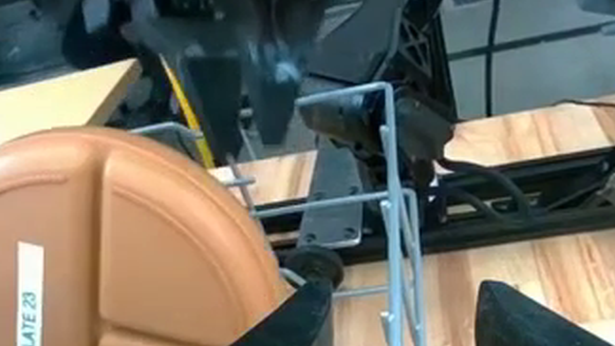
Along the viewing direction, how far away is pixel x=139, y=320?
27 centimeters

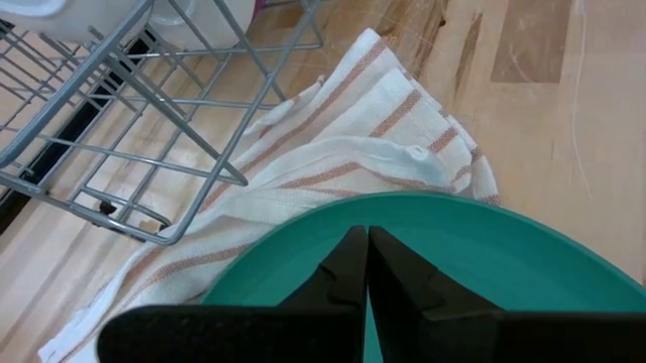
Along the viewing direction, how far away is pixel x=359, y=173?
20 centimeters

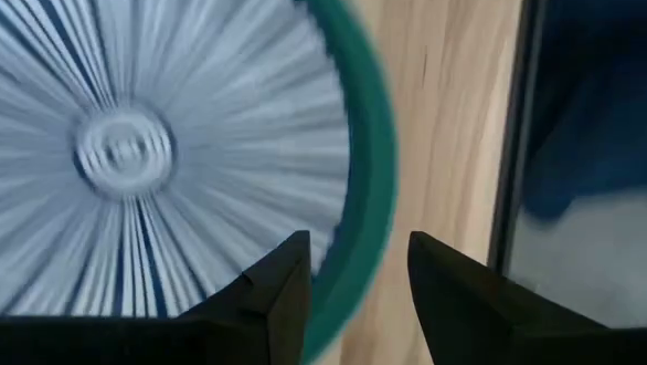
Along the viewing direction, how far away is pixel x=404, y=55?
22 centimeters

